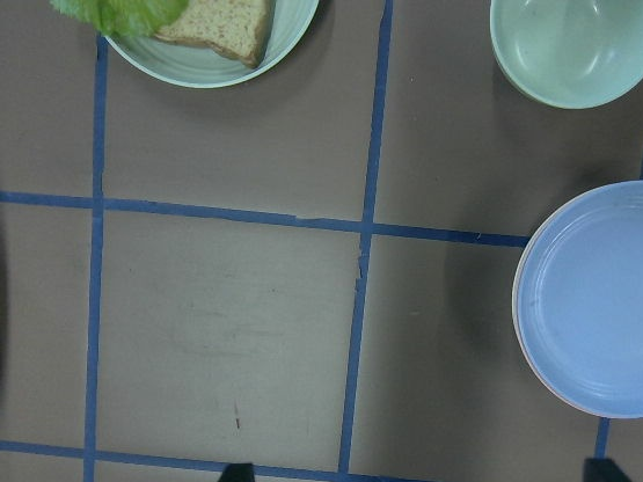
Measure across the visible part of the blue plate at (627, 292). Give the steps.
Actual span: about 20.4 cm
Opposite edges: (627, 182), (627, 416)
Apparent span = 416 - 182 = 234 px
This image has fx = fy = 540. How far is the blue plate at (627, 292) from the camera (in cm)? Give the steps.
Depth = focal length * actual span / apparent span = 540 * 20.4 / 234 = 47.1 cm
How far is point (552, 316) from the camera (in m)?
0.489
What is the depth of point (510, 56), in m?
0.454
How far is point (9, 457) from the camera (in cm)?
51.6
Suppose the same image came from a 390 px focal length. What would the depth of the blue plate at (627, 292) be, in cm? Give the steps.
Depth = focal length * actual span / apparent span = 390 * 20.4 / 234 = 34.0 cm
